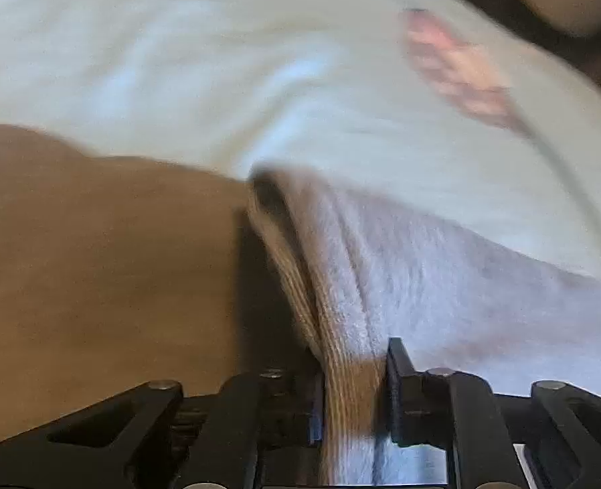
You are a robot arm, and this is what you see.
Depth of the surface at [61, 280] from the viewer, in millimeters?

Around 160 millimeters.

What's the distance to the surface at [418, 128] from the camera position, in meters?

It's about 0.323 meters away.

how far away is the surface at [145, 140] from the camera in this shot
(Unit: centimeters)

Somewhere near 21.8 centimeters.

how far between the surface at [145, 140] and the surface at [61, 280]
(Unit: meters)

I get 0.084 meters.

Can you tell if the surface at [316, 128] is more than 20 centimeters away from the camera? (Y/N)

Y

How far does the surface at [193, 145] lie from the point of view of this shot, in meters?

Close to 0.228 meters.

